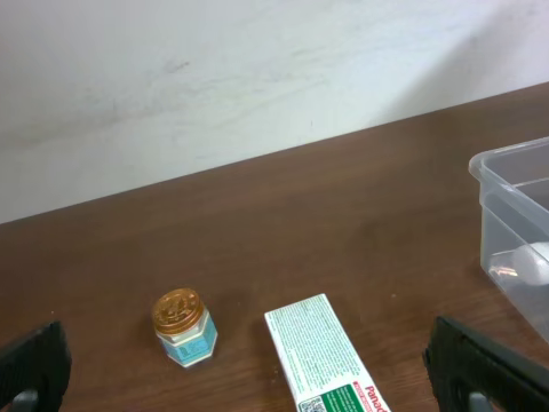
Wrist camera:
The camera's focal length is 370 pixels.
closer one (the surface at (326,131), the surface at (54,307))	the surface at (54,307)
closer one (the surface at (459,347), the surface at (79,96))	the surface at (459,347)
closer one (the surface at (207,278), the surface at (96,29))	the surface at (207,278)
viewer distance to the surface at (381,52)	56.9 centimeters
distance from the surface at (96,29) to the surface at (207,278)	37.7 centimeters
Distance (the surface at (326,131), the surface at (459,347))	56.0 centimeters
